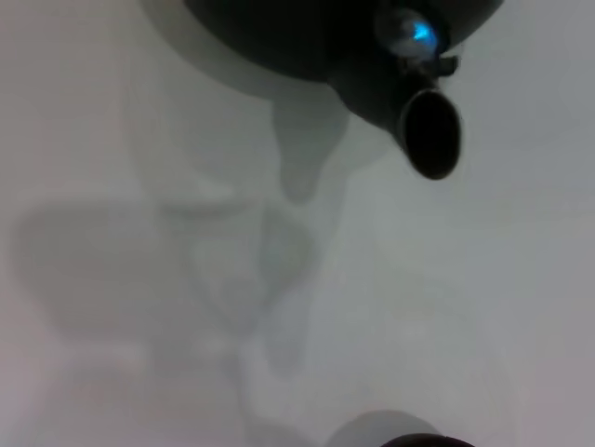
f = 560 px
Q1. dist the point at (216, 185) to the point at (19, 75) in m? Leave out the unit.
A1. 0.081

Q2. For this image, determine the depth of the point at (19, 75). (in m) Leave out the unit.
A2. 0.204

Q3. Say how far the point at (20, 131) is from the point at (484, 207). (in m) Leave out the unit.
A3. 0.164

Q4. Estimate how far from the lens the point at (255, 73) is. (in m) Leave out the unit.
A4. 0.205

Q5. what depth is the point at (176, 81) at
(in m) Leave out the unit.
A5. 0.204

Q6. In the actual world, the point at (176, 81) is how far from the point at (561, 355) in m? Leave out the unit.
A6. 0.162

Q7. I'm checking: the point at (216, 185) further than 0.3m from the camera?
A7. no

